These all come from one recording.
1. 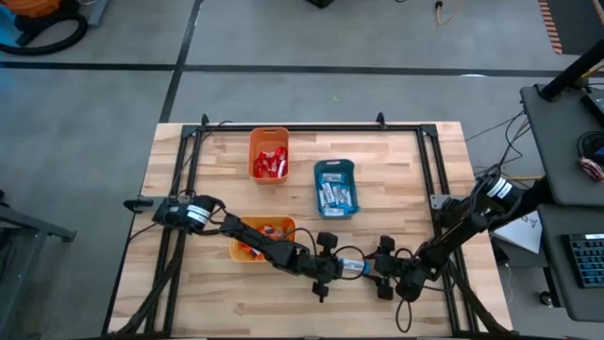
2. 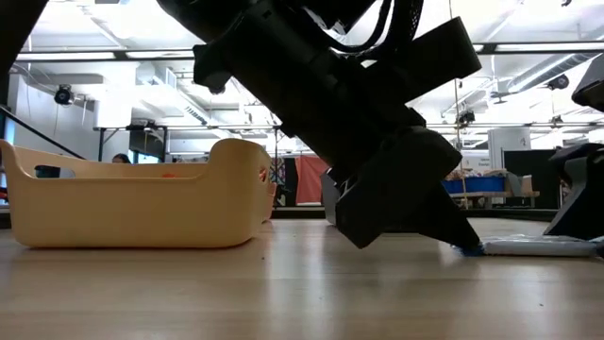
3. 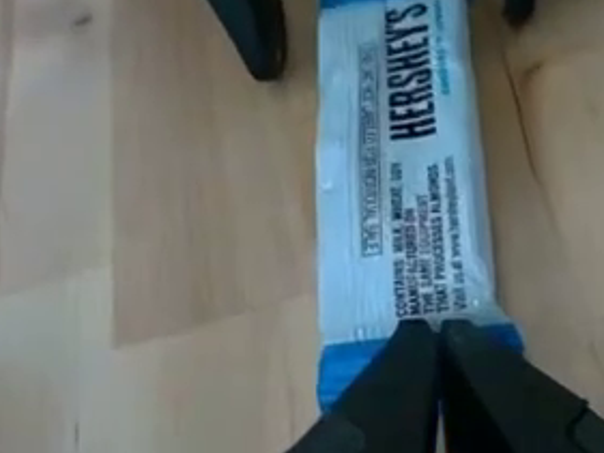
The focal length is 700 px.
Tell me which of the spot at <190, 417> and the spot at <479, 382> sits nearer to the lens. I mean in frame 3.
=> In the depth comparison of the spot at <190, 417> and the spot at <479, 382>, the closer one is the spot at <479, 382>.
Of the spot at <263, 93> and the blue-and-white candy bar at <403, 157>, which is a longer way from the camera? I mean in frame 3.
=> Comparing how far the spot at <263, 93> and the blue-and-white candy bar at <403, 157> are from the camera, the farther is the spot at <263, 93>.
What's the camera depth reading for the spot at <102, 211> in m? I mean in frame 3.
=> The camera is separated from the spot at <102, 211> by 0.157 metres.
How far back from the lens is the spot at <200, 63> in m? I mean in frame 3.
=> The z-distance from the camera to the spot at <200, 63> is 0.164 metres.
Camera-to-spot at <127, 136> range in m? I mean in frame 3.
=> The depth of the spot at <127, 136> is 0.164 metres.
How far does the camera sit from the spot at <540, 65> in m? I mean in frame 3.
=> Measured from the camera, the spot at <540, 65> is 0.127 metres away.
